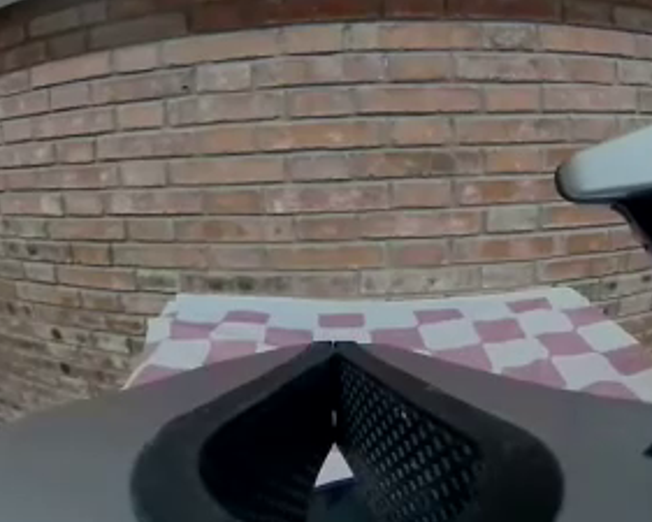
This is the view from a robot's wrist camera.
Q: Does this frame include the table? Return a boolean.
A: True
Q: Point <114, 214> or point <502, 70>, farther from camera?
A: Point <114, 214>.
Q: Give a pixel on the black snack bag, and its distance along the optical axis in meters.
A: No black snack bag in view, so I can't say.
